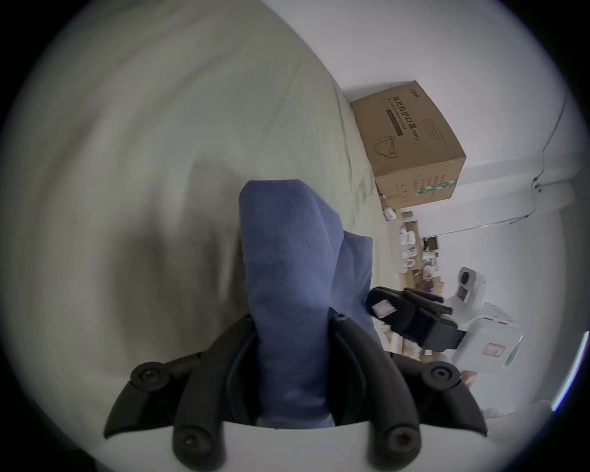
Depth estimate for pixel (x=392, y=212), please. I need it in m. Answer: 1.104 m.
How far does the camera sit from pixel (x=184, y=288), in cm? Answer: 7.7 cm.
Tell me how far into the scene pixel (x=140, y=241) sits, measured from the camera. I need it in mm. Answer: 62 mm.
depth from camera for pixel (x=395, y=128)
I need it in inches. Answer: 27.7 in.
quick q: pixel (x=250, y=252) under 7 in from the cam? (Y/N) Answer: Y.
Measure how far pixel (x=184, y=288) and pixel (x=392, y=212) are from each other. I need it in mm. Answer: 1283 mm.
